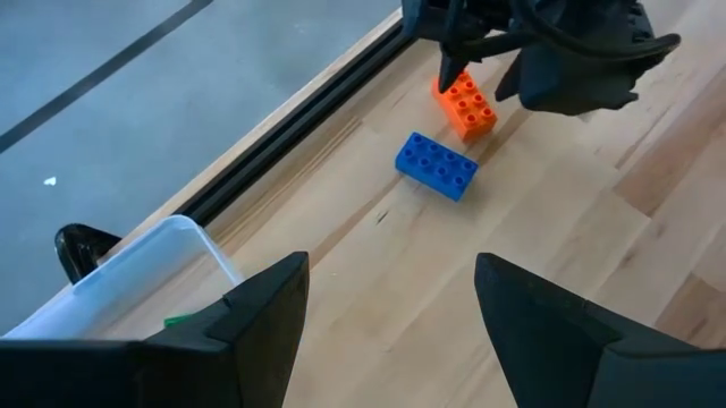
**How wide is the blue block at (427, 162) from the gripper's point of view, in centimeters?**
About 3.5 centimeters across.

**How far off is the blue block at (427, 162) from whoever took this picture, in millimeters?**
Maybe 311 millimeters.

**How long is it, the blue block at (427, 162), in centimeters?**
6.2 centimeters end to end.

